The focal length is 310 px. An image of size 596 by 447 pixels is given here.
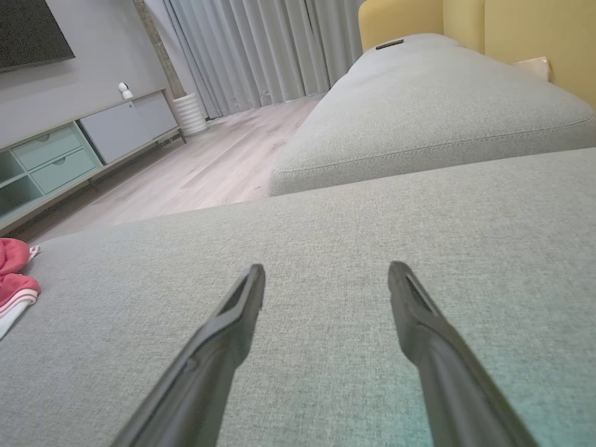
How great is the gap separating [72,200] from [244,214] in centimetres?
262.3

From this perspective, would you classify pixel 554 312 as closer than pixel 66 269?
Yes

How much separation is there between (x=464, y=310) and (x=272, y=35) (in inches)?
153.99

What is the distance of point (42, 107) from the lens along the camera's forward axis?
2275 mm

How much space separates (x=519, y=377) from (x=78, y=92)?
3200 mm

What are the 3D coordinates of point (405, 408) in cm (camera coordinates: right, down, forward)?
(4.1, 7.1, 10.8)

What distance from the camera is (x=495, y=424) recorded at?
49 mm

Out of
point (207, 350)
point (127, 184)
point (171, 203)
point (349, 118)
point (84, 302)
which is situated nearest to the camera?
point (207, 350)

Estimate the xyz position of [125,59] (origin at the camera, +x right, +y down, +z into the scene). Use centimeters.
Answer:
(-157.0, -149.2, 299.6)

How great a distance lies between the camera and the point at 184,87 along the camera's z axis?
3678 millimetres

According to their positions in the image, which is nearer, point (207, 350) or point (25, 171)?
point (207, 350)

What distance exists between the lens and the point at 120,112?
2443 millimetres

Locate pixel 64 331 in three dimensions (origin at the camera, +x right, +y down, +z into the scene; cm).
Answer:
(-16.8, 7.8, 22.4)

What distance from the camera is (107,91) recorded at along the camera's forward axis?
2.775m

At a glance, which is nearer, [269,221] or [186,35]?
[269,221]

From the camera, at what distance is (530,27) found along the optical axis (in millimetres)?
732

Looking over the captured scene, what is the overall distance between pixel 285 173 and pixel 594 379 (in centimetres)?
50.1

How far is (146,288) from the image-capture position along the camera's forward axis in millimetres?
240

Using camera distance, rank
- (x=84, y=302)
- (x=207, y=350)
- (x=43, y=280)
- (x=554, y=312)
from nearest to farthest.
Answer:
(x=207, y=350), (x=554, y=312), (x=84, y=302), (x=43, y=280)

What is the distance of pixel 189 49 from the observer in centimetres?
374.6

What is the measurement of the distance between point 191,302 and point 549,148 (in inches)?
19.86

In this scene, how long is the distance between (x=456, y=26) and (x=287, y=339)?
2.073 m

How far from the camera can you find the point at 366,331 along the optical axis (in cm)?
14.3
